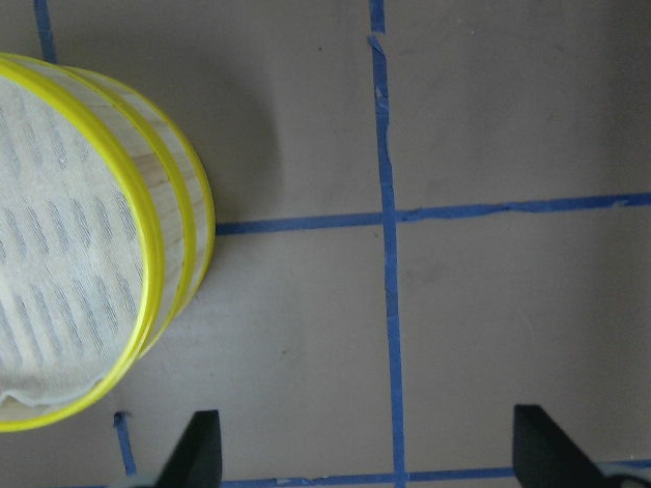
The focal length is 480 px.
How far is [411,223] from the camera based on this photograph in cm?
37.8

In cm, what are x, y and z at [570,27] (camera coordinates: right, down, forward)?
(17.4, -15.4, 34.0)

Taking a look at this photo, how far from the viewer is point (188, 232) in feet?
1.032

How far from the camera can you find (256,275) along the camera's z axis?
0.392 meters

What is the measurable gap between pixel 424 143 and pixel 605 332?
0.717 feet

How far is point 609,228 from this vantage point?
374 mm

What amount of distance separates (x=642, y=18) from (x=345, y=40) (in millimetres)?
210

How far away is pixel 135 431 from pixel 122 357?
197 millimetres

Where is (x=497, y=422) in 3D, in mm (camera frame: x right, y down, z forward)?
(150, 155, 419)

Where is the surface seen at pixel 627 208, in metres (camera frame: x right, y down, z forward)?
(0.233, -0.027, 0.370)

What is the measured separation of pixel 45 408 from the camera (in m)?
0.300

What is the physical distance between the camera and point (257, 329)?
40.4 cm

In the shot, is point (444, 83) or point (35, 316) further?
point (444, 83)

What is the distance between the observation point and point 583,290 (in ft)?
1.272

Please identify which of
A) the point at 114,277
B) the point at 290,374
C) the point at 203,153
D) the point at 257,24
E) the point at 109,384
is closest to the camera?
the point at 109,384

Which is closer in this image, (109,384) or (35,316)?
(109,384)

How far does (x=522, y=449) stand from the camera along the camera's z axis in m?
0.137

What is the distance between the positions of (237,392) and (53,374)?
151mm

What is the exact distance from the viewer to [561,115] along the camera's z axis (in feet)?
1.163

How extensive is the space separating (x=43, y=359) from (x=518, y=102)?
1.232 feet

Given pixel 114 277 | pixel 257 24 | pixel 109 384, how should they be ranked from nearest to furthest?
pixel 109 384
pixel 114 277
pixel 257 24

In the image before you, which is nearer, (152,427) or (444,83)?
(444,83)

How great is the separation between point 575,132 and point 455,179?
9.4 cm
